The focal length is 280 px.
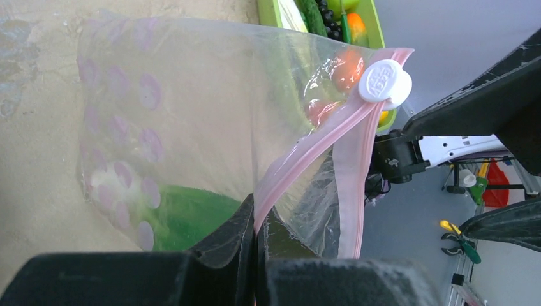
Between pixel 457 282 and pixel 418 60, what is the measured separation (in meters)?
0.59

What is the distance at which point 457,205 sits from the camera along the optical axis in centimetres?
81.7

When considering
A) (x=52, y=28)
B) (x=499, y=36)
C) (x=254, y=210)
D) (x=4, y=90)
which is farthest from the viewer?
(x=499, y=36)

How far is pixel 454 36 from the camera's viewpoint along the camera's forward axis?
58.4 cm

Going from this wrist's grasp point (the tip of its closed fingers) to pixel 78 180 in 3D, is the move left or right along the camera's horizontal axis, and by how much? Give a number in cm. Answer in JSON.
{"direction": "left", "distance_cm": 22.4}

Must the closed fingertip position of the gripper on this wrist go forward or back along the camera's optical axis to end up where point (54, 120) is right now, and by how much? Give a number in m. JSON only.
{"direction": "forward", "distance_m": 0.170}

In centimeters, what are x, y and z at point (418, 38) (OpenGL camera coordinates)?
(33.3, 26.6, -62.6)

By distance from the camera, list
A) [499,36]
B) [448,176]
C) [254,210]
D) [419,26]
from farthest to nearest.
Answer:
[448,176]
[419,26]
[499,36]
[254,210]

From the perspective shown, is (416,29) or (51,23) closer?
(51,23)

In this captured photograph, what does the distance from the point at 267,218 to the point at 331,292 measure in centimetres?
7.6

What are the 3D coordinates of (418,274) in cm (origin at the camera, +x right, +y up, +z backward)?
(1.7, -1.4, -3.2)

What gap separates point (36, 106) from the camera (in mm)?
311

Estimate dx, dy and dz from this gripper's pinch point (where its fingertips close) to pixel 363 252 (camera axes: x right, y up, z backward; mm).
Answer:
(191, -177, -413)

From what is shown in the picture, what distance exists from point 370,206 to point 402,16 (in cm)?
42.9

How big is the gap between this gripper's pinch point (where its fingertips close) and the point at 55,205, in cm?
28.9

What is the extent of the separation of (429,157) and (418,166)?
0.02 meters

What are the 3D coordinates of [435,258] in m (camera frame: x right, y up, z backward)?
(0.419, -0.271, -0.708)

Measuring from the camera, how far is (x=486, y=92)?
0.502 ft

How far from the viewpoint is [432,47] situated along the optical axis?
0.62 metres

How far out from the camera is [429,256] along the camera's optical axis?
0.69 meters

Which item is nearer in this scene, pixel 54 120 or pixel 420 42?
pixel 54 120

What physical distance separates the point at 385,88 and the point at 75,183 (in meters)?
0.36

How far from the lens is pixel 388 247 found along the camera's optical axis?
0.61m

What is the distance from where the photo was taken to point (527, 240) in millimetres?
127

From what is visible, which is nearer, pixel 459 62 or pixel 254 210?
pixel 254 210

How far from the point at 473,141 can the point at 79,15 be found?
588 millimetres

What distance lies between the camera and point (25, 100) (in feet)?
1.01
